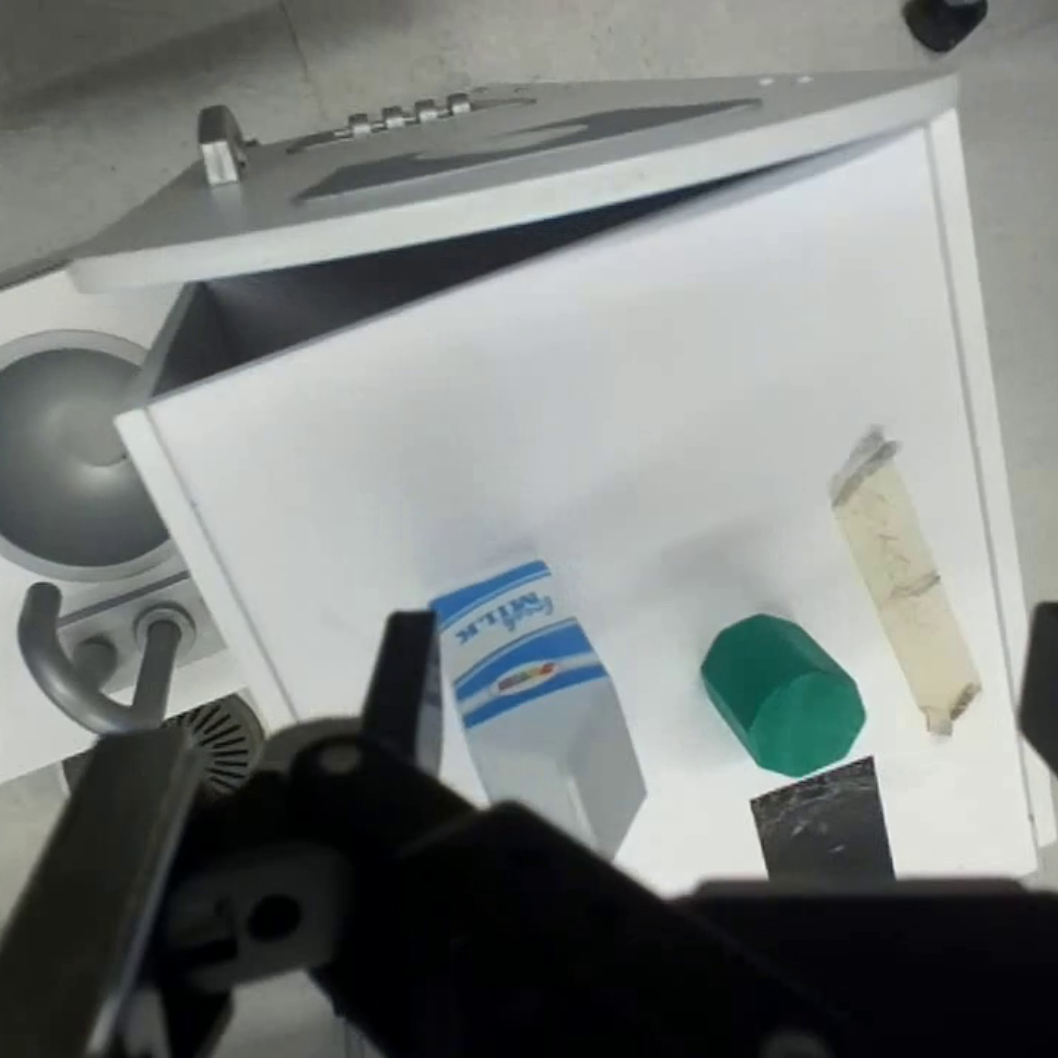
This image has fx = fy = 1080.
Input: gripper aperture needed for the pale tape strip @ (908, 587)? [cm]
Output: 2.6 centimeters
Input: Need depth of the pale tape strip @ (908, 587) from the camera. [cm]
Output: 37.9 centimeters from the camera.
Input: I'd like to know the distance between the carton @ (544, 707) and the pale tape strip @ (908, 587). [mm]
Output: It's about 171 millimeters.
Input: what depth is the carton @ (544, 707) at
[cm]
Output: Maybe 26.9 centimeters.
